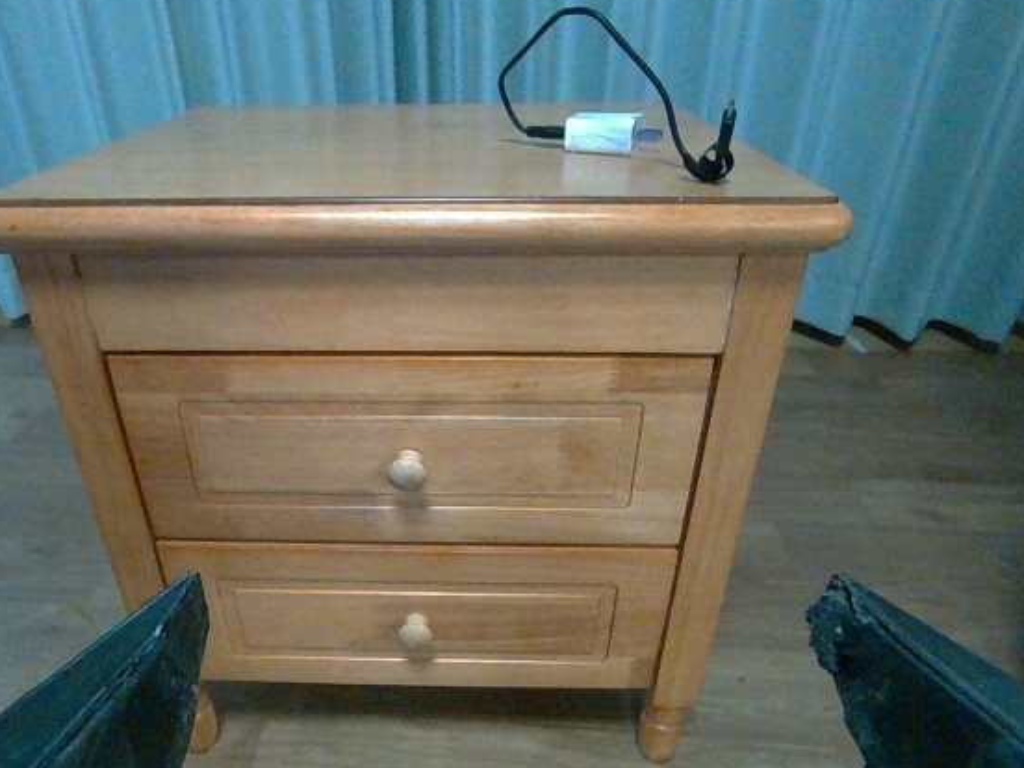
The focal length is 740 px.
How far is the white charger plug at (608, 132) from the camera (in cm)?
47.6
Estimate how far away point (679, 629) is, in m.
0.542
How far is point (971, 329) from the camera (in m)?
1.313
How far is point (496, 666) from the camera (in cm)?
57.1
